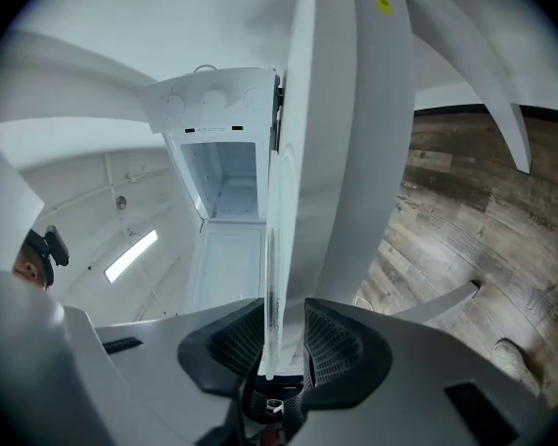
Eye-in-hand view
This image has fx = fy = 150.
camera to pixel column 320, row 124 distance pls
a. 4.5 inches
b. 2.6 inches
b. 2.6 inches
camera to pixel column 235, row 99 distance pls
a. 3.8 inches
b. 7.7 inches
b. 7.7 inches
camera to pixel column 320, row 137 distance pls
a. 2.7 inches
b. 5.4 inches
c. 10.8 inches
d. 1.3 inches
a. 2.7 inches
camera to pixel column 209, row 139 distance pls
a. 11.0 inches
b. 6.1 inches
a. 11.0 inches
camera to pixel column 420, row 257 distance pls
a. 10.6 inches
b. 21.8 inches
b. 21.8 inches
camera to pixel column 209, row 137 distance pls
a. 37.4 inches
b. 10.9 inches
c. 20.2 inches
b. 10.9 inches
